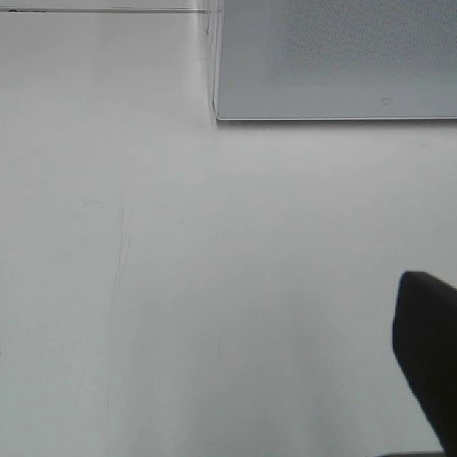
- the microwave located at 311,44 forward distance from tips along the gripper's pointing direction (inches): 15.3
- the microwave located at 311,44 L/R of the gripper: right
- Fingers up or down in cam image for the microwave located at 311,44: up
